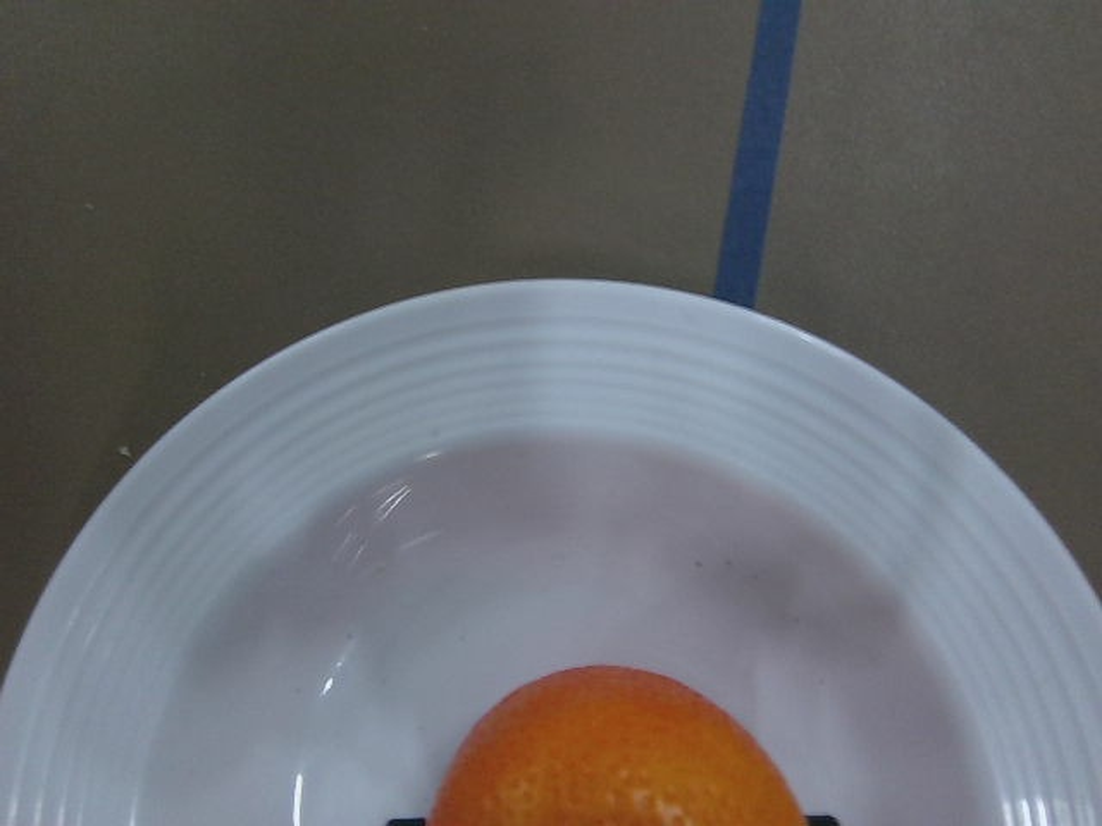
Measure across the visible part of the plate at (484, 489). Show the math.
Physical size ~ 18.3 cm
Opposite edges: (68, 553), (1066, 553)
Size in pixels = 1066 - 68 = 998 px
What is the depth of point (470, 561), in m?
0.173
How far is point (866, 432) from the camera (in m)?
0.148
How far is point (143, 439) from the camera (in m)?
0.191
